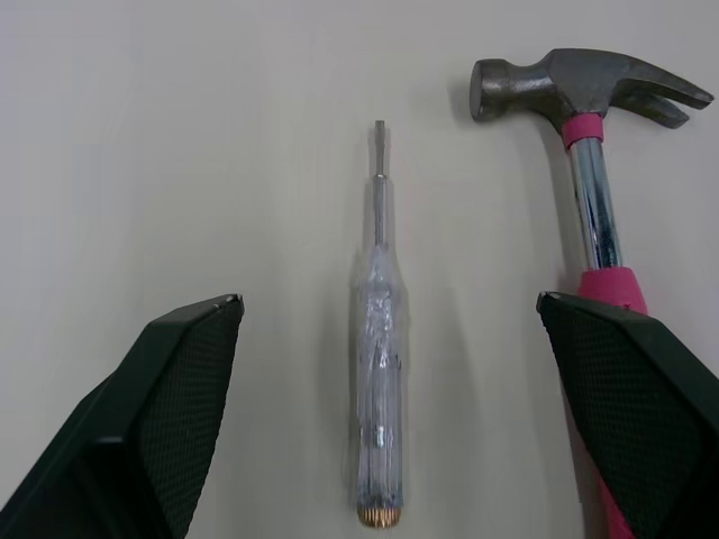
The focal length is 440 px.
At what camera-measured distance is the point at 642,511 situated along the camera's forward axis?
0.220 feet

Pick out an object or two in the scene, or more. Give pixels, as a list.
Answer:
- clear screwdriver [381, 371]

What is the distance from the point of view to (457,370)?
0.436ft

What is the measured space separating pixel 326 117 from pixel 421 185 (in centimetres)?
4.4

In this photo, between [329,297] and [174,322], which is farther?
[329,297]

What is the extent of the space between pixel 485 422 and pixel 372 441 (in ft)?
0.111

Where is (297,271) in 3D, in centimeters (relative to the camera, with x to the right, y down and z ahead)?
(-2.2, 0.1, 14.8)

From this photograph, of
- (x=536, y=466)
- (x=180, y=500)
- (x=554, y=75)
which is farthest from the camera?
(x=554, y=75)

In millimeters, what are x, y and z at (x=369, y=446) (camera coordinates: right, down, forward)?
(2, 49, 121)

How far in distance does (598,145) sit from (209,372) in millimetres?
131

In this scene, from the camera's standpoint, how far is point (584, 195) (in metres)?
0.136

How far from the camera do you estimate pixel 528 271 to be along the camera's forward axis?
13.9cm

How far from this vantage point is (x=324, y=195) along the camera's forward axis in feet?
0.504

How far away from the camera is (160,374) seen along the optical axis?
0.063 meters

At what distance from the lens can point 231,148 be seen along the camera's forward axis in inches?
6.41

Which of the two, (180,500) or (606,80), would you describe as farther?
(606,80)

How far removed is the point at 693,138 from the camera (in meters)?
0.146

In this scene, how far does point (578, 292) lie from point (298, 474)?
10.0 cm
